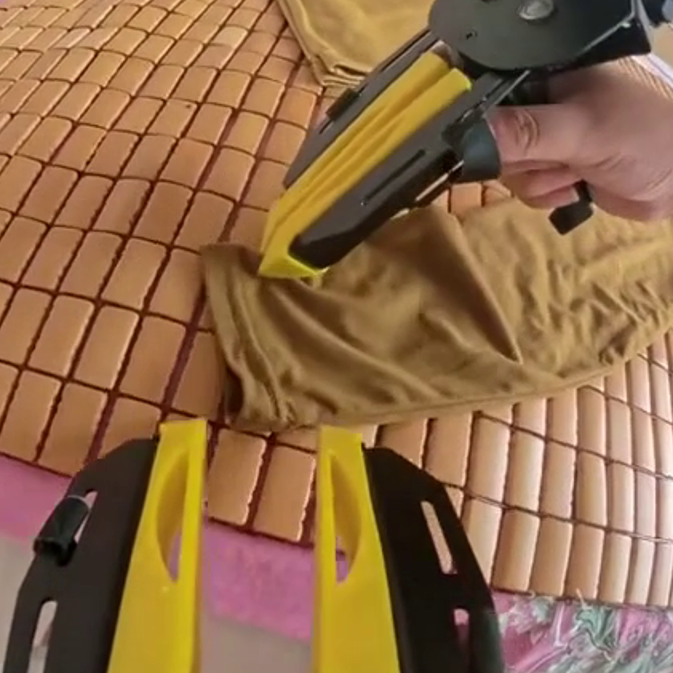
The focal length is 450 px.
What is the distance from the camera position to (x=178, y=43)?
322mm

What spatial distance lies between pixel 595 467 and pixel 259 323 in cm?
21.8

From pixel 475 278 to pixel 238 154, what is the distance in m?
0.17

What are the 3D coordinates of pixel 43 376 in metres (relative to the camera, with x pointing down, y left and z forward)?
(0.015, 0.140, 0.186)

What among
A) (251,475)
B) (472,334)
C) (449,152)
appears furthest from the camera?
(472,334)

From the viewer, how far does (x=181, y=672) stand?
0.168ft

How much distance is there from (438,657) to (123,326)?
0.20m

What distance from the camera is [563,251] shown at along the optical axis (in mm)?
319

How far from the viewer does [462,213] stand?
0.30 meters

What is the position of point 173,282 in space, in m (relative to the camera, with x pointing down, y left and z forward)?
(-0.030, 0.083, 0.225)

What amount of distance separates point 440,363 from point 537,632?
167 mm

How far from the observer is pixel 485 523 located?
21.7cm

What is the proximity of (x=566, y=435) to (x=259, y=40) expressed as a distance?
0.38 meters

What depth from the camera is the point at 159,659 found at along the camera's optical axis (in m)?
0.05

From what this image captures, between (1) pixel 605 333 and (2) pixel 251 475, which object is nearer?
(2) pixel 251 475

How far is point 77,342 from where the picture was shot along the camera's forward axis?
0.20m

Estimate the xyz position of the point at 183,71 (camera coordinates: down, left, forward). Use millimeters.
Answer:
(-209, 108, 307)

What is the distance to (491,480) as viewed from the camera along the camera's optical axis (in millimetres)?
227

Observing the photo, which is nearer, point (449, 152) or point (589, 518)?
point (449, 152)

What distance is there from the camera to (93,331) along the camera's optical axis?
20.2 cm

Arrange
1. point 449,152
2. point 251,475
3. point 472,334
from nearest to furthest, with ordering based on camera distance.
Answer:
point 449,152, point 251,475, point 472,334

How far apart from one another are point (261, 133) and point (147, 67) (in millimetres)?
116

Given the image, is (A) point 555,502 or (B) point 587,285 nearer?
(A) point 555,502
